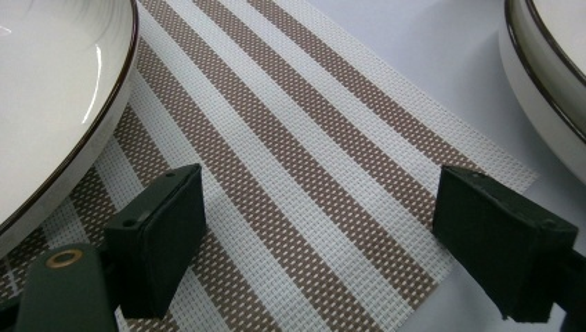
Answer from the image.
distance from camera to the striped placemat at pixel (297, 125)? (Unit: centimeters) Round it. Leave out the unit.
12
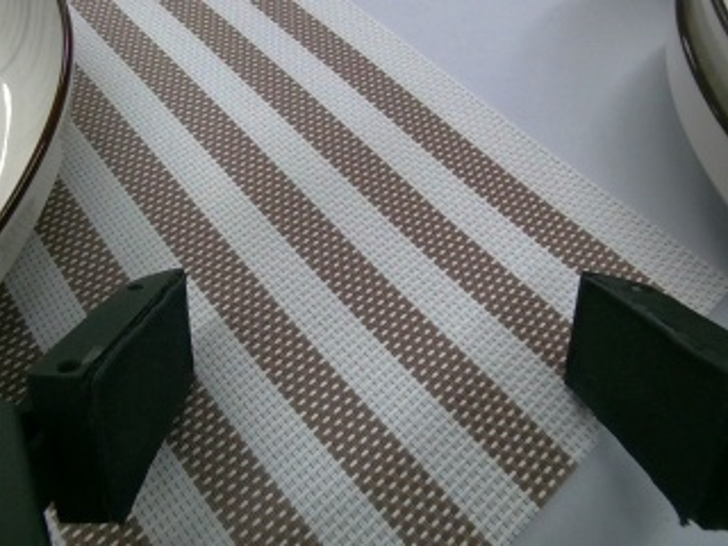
distance from camera to the striped placemat at pixel (333, 260)? (Unit: centimeters) Round it. Leave out the unit.
11
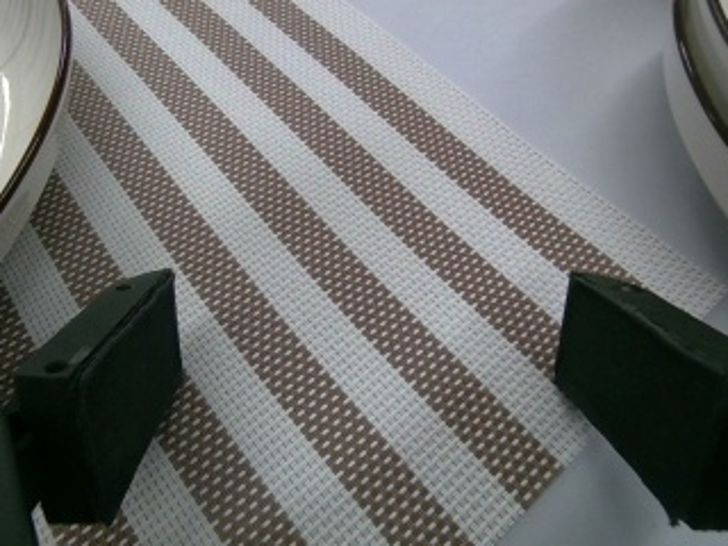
distance from camera to point (7, 240)? (Unit: centimeters) Round it. Leave out the unit.
8
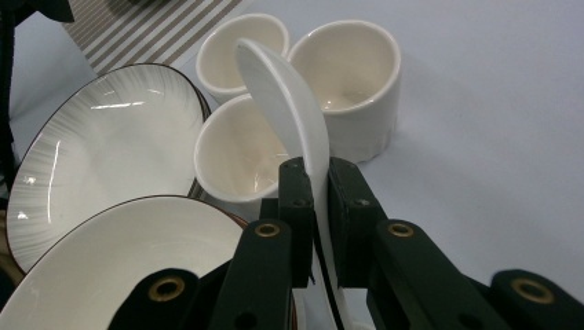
distance from camera to point (54, 15)? (Unit: centimeters) Round it. Leave out the unit.
17
